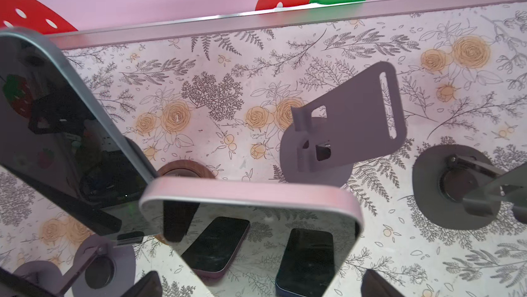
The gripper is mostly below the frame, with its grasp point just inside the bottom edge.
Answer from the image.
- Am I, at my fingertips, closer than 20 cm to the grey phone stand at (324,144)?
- Yes
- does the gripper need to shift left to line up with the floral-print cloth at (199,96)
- Yes
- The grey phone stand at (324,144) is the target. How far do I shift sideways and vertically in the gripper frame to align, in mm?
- Right by 55 mm / up by 22 mm.
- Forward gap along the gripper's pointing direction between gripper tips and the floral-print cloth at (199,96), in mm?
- Approx. 218 mm.
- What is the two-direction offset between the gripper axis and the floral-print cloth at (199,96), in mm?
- Left by 77 mm / up by 38 mm.
